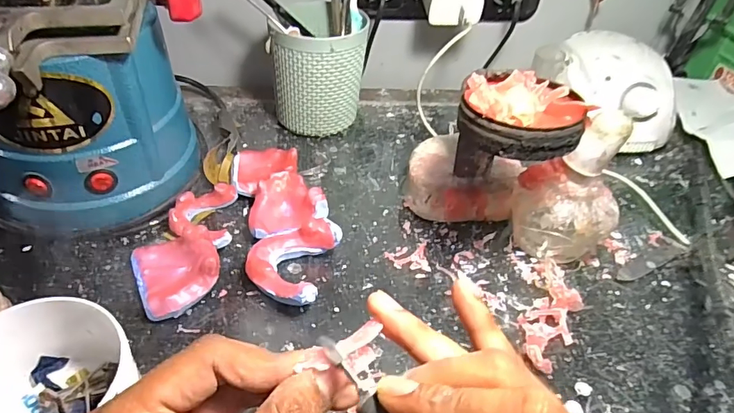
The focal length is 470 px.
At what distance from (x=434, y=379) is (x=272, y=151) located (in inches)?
12.87

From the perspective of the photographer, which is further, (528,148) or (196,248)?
(196,248)

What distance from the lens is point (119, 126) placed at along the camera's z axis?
0.333 meters

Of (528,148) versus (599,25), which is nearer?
(528,148)

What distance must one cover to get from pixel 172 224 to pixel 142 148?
0.207 feet

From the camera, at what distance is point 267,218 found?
389 millimetres

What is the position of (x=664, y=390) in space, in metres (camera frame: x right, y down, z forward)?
(0.188, 0.118, 0.319)

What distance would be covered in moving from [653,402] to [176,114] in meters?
0.405

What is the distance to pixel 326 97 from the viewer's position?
0.468 metres

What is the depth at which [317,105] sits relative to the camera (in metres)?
0.471

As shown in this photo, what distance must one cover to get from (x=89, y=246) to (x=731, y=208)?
56.9 cm

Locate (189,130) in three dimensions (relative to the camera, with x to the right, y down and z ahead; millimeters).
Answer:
(-162, -69, 420)

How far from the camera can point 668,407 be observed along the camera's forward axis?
0.310 metres

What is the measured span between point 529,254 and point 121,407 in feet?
1.068

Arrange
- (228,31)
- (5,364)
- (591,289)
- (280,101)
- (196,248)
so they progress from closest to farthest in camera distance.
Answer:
(5,364)
(196,248)
(591,289)
(280,101)
(228,31)

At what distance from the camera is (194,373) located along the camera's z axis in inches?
6.49

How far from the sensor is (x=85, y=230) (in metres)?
0.356

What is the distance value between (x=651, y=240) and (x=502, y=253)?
0.438 ft

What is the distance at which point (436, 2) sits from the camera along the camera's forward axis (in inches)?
19.17

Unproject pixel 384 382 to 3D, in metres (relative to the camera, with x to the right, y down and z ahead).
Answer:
(0.005, 0.059, 0.158)

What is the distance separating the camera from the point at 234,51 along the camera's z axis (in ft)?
1.869

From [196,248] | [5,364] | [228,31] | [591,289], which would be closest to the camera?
[5,364]

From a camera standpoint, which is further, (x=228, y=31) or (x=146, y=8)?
(x=228, y=31)
